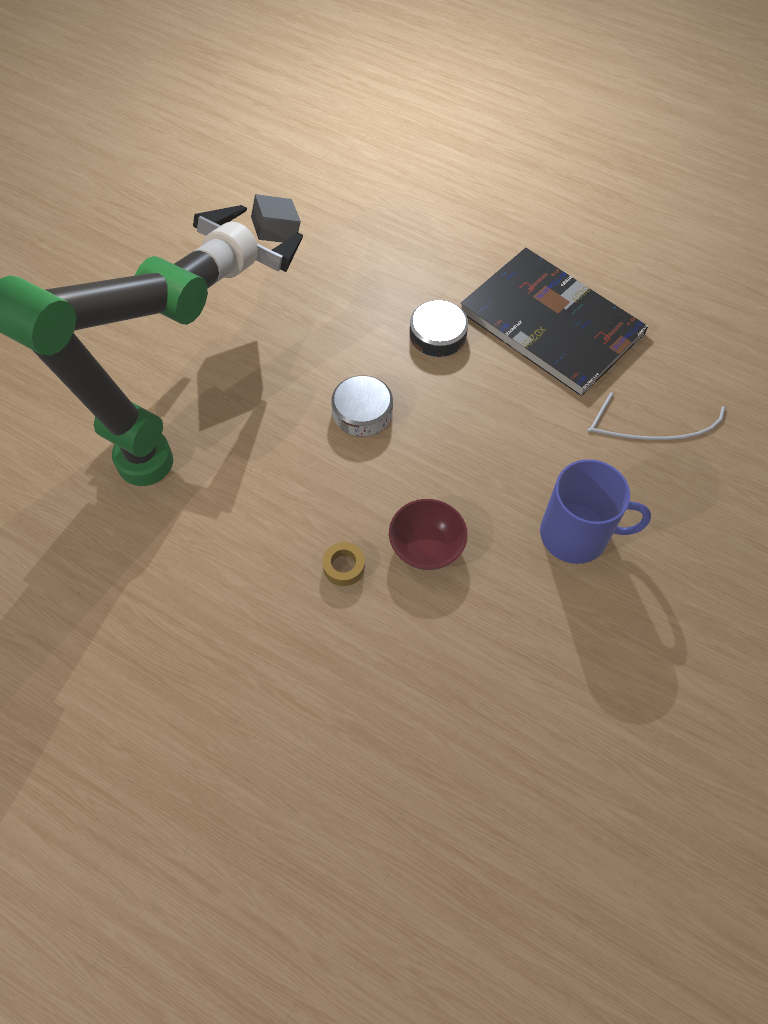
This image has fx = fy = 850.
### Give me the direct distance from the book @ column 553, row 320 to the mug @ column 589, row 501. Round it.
31 cm

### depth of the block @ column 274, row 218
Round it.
112 cm

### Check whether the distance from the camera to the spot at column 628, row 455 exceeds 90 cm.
Yes

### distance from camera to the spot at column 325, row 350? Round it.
125 cm

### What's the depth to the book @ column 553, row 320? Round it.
125 cm

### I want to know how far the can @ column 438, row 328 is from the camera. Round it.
122 cm

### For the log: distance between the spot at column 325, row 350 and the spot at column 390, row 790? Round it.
63 cm

